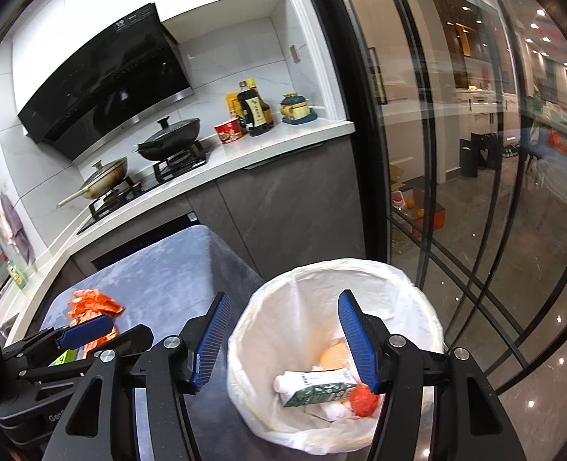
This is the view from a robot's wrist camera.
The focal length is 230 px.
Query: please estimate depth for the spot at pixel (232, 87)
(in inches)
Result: 42.3
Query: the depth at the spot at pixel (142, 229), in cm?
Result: 77.8
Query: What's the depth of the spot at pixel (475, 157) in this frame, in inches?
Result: 13.5
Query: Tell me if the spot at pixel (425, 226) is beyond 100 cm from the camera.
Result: No.
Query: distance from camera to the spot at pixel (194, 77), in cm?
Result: 99.5
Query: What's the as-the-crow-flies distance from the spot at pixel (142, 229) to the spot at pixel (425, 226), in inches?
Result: 39.2
